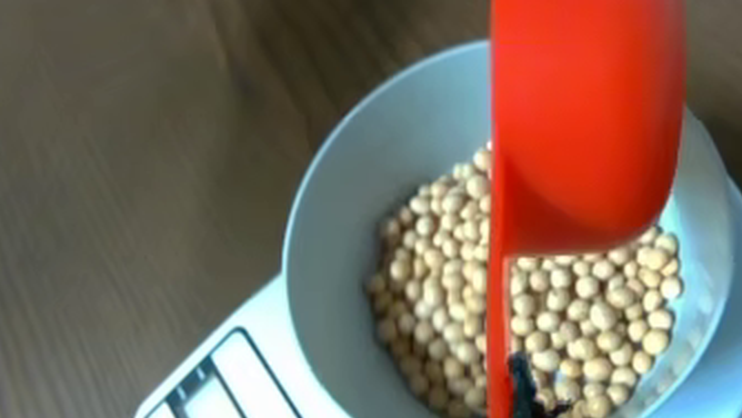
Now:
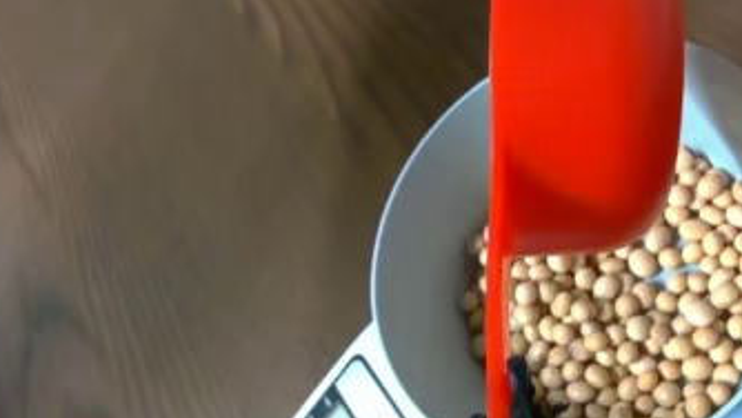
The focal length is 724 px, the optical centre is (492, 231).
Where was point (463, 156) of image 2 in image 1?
[386, 132]
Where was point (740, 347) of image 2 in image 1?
[639, 351]
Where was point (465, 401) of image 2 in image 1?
[370, 385]
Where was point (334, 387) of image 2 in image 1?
[209, 359]
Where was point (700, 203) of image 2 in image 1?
hidden
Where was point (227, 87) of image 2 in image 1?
[95, 15]
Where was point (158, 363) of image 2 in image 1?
out of view
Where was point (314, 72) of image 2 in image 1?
[201, 15]
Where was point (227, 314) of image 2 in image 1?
[81, 268]
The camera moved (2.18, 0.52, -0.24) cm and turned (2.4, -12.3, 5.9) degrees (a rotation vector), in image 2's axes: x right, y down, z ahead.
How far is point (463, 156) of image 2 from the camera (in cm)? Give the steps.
Same point in image 1: (386, 132)
Lens distortion: small
Corrected for the turn = (386, 132) rotated by (-2.4, 12.3, -5.9) degrees = (534, 167)
Parallax in x = 534 − 463 = 71 px
Pixels from centre = 534 − 492 = 42 px
Depth = (focal length × move right − pixels from centre × move ahead) ÷ parallax = (724 × 2.18 − 42 × (-0.24)) ÷ 71 = (1578.32 − (-10.08)) ÷ 71 = 1588.4 ÷ 71 = 22.4 cm
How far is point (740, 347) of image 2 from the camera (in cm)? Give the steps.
Same point in image 1: (639, 351)
Lens distortion: small
Corrected for the turn = (639, 351) rotated by (-2.4, 12.3, -5.9) degrees = (827, 367)
Parallax in x = 827 − 740 = 87 px
Pixels from centre = 827 − 492 = 335 px
Depth = (focal length × move right − pixels from centre × move ahead) ÷ parallax = (724 × 2.18 − 335 × (-0.24)) ÷ 87 = (1578.32 − (-80.4)) ÷ 87 = 1658.72 ÷ 87 = 19.1 cm
